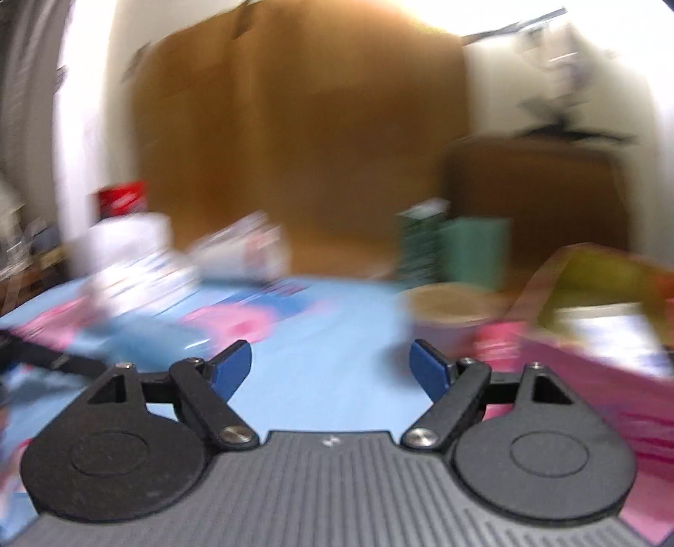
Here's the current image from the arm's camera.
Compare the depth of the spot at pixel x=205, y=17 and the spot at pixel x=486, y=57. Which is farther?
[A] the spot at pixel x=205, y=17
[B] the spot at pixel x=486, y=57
A
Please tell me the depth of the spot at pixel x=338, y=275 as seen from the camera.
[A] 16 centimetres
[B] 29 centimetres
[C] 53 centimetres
C
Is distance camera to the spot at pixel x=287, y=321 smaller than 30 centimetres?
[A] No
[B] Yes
A
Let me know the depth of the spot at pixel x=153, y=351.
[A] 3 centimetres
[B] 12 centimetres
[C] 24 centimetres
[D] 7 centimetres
C
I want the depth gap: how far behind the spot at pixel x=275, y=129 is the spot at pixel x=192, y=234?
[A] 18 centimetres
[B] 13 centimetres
B
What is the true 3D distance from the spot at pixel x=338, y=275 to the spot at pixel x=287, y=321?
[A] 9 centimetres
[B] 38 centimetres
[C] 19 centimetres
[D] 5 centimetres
C
